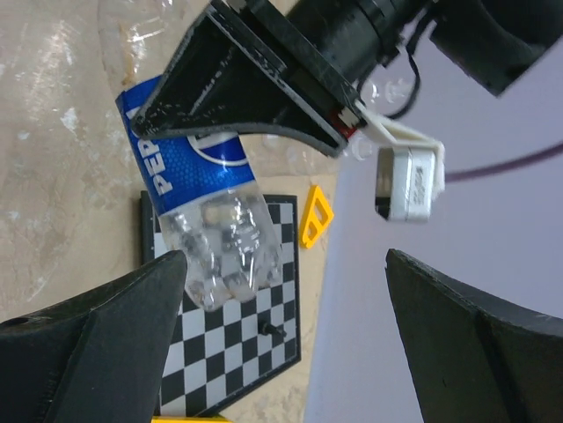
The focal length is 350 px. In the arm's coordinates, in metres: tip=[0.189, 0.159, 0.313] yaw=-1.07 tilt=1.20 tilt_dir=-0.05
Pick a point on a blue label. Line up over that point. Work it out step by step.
Blue label: pixel (185, 169)
Spot straight below the gripper: (36, 242)
Gap right in the image: about 0.005 m
Gap up in the image: about 0.047 m
Image right, in the arm's axes = (cos(yaw), sin(yaw)) = (cos(-1.07), sin(-1.07)) = (0.480, -0.877)
Image up, in the arm's axes = (-sin(yaw), cos(yaw)) = (0.877, 0.480)
Move = gap right * image right + gap up * image up = 0.005 * (0.480, -0.877) + 0.047 * (0.877, 0.480) = (0.044, 0.018) m
Target = tip + move = (0.189, 0.159) + (0.044, 0.018) = (0.233, 0.177) m
Distance to move = sqrt(0.044^2 + 0.018^2) = 0.048 m
Lined up already (within 0.02 m)? 0.048 >= 0.02, so no
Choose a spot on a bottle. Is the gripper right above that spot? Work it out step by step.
Bottle: pixel (206, 197)
Spot straight below the gripper: (36, 242)
Gap right in the image: about 0.014 m
Gap up in the image: about 0.031 m
Image right, in the arm's axes = (cos(yaw), sin(yaw)) = (cos(-1.07), sin(-1.07)) = (0.480, -0.877)
Image up, in the arm's axes = (-sin(yaw), cos(yaw)) = (0.877, 0.480)
Move = gap right * image right + gap up * image up = 0.014 * (0.480, -0.877) + 0.031 * (0.877, 0.480) = (0.034, 0.003) m
Target = tip + move = (0.189, 0.159) + (0.034, 0.003) = (0.223, 0.162) m
Distance to move = sqrt(0.034^2 + 0.003^2) = 0.034 m
Lined up (within 0.02 m)? 0.034 >= 0.02, so no
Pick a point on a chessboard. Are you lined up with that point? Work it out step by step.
Chessboard: pixel (222, 357)
Spot straight below the gripper: (36, 242)
Gap right in the image: about 0.229 m
Gap up in the image: about -0.173 m
Image right, in the arm's axes = (cos(yaw), sin(yaw)) = (cos(-1.07), sin(-1.07)) = (0.480, -0.877)
Image up, in the arm's axes = (-sin(yaw), cos(yaw)) = (0.877, 0.480)
Move = gap right * image right + gap up * image up = 0.229 * (0.480, -0.877) + (-0.173) * (0.877, 0.480) = (-0.042, -0.284) m
Target = tip + move = (0.189, 0.159) + (-0.042, -0.284) = (0.147, -0.125) m
Distance to move = sqrt((-0.042)^2 + (-0.284)^2) = 0.287 m
Lined up (within 0.02 m)? 0.287 >= 0.02, so no
